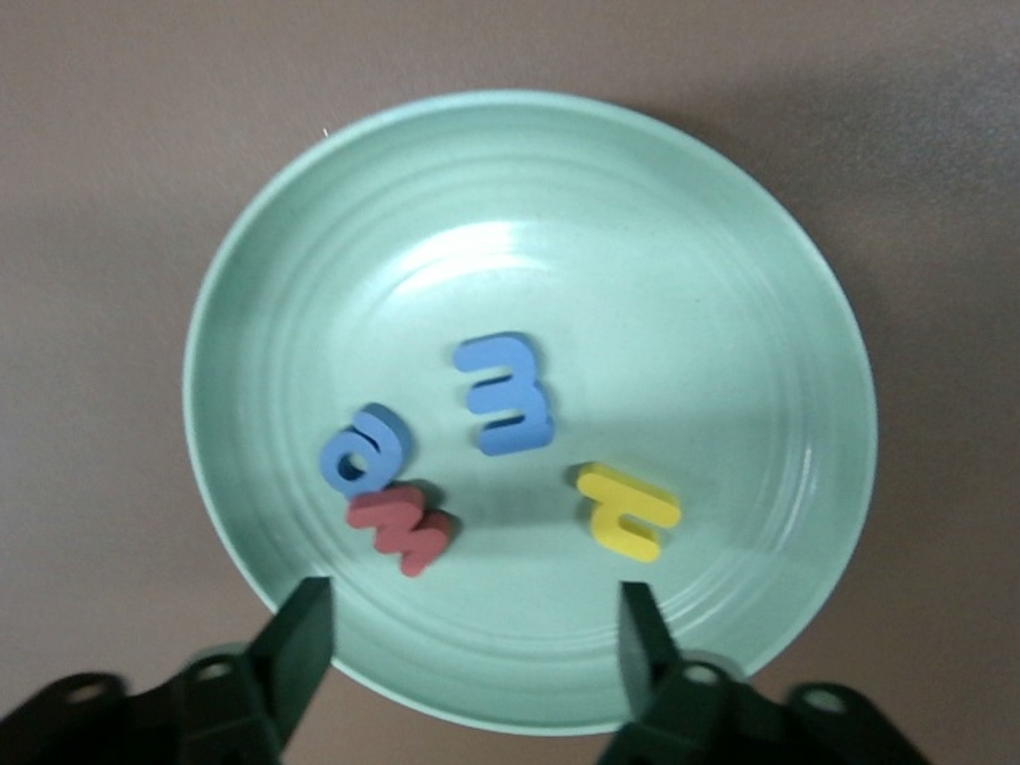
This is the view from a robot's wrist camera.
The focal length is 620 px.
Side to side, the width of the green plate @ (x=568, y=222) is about 20cm.
